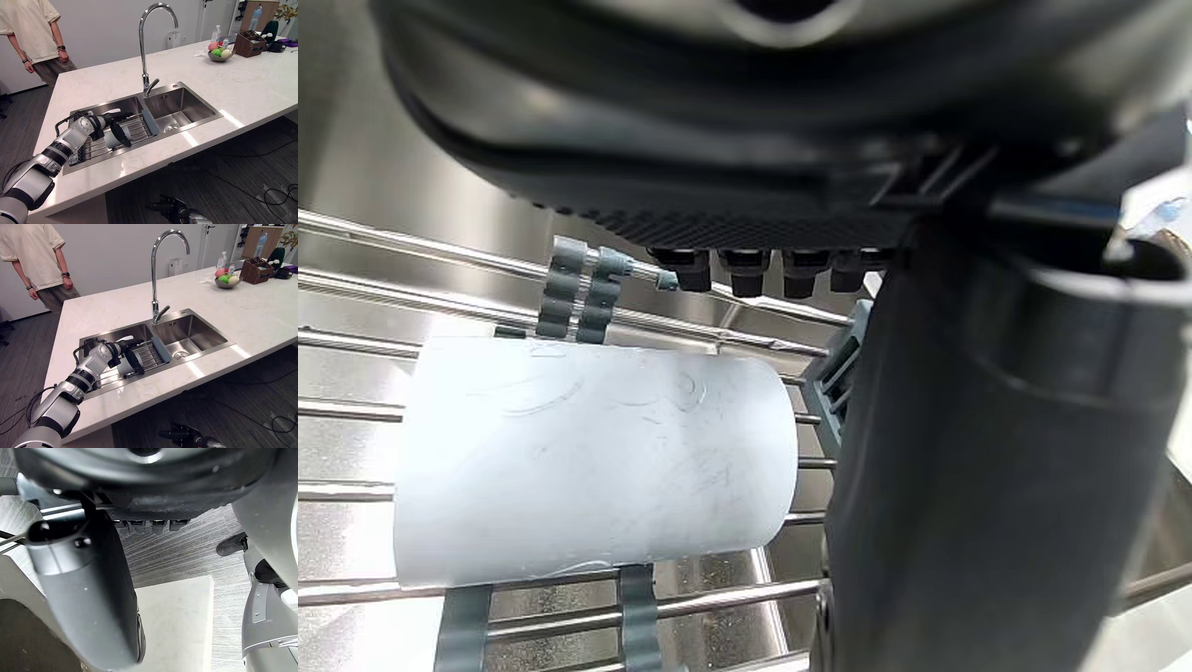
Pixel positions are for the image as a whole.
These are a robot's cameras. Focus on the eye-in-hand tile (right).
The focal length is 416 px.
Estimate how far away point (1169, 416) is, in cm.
4.3
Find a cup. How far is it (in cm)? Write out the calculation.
Position in the image: (591, 464)
Opposite edges: (596, 345), (596, 569)
Size in pixels = 569 - 345 = 224 px
Physical size ≈ 6.4 cm
Depth = focal length · physical size / size in pixels = 416 · 6.4 / 224 = 11.9 cm
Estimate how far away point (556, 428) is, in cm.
11.0
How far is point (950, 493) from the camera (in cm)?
5.1
